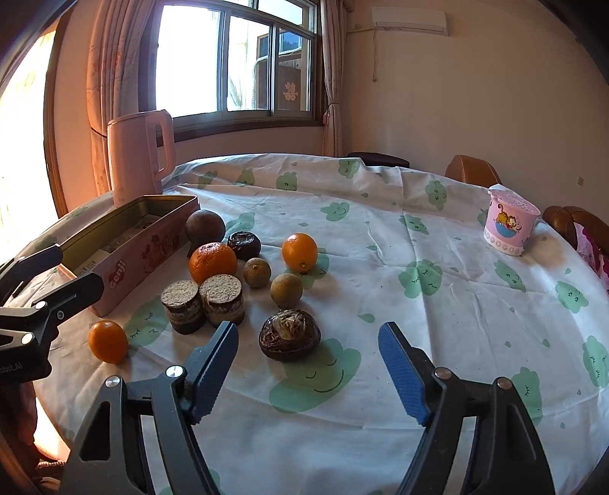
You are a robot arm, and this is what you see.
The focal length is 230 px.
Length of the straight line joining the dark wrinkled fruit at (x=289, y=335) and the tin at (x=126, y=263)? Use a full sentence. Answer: The direct distance between the dark wrinkled fruit at (x=289, y=335) and the tin at (x=126, y=263) works out to 0.184m.
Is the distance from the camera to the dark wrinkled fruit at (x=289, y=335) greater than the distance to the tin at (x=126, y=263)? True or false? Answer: false
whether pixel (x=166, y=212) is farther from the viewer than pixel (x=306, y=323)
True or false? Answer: true
